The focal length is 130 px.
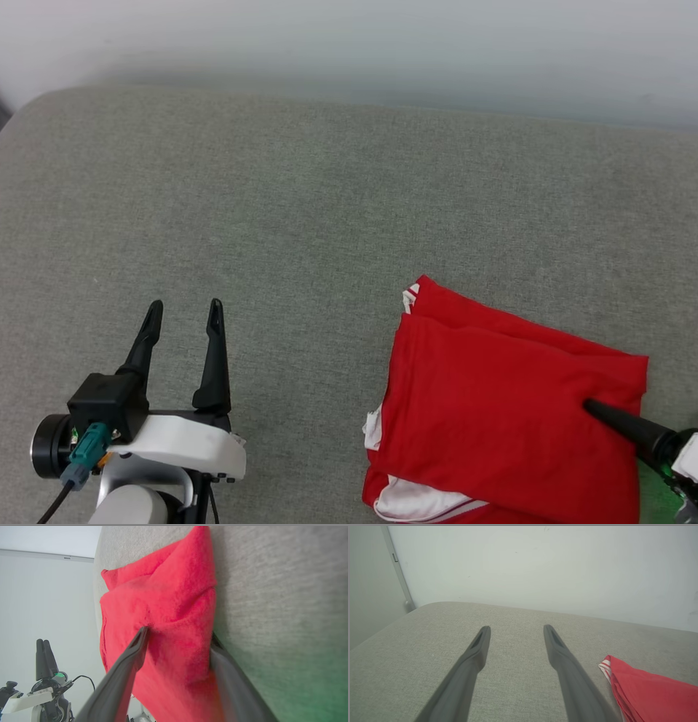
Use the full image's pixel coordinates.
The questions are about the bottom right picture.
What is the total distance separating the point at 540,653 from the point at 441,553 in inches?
24.22

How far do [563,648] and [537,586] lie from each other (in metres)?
0.54

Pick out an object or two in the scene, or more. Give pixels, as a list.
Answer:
- garment (649, 692)

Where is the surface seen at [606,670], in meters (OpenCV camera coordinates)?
(0.157, 0.097, 0.245)

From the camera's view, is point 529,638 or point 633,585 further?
point 633,585

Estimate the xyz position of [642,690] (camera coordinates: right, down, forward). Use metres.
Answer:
(0.184, 0.111, 0.195)

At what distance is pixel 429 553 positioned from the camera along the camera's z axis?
22.93 inches

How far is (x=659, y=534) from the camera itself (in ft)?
1.51

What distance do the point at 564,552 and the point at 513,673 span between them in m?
0.49

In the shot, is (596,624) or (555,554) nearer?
(596,624)

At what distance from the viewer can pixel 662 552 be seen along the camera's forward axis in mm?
484

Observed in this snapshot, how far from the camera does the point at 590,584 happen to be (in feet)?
1.87

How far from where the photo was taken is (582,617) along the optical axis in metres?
0.45

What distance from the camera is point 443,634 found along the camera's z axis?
30.2 centimetres

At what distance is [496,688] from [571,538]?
553mm

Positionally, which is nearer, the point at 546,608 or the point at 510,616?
the point at 510,616

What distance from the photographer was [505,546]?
0.53 m

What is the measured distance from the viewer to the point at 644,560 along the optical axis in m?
0.51
